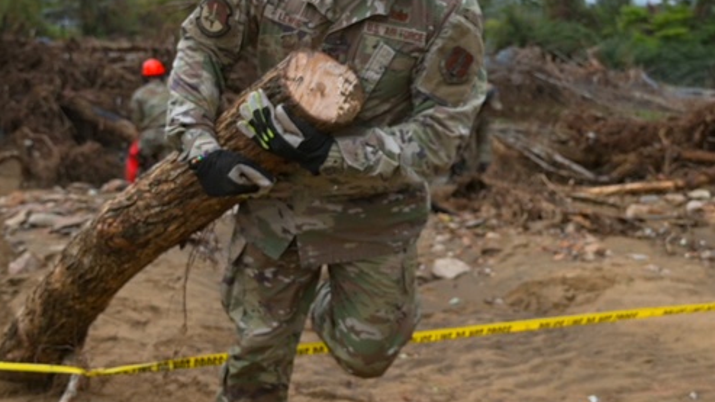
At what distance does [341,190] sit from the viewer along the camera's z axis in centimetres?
272

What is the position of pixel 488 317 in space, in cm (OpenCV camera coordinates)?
(86, 76, 570)

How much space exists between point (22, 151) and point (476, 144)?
5180 mm

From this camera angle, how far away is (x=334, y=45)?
2684 mm

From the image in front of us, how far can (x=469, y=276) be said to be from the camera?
670 centimetres

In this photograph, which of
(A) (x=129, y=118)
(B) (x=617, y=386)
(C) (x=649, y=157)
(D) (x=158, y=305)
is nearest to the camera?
(B) (x=617, y=386)

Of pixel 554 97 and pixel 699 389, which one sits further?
pixel 554 97

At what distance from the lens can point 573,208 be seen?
8218mm

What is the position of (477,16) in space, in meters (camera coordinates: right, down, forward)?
(0.38, -0.58, 2.69)

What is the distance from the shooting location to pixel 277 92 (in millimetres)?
2489

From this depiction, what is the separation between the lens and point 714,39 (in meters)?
37.4

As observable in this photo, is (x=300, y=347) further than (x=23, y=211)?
No

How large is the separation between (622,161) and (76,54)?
803cm

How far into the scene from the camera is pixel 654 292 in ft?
18.4

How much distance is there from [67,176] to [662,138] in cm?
670

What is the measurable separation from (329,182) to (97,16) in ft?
104

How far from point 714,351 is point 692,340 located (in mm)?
233

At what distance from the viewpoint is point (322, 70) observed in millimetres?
2426

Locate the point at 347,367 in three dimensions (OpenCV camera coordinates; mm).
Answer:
(-25, 542, 2918)

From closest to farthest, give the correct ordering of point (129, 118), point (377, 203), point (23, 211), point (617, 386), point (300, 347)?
1. point (377, 203)
2. point (300, 347)
3. point (617, 386)
4. point (23, 211)
5. point (129, 118)

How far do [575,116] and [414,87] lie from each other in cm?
864

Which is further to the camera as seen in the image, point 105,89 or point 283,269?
point 105,89

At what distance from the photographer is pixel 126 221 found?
120 inches
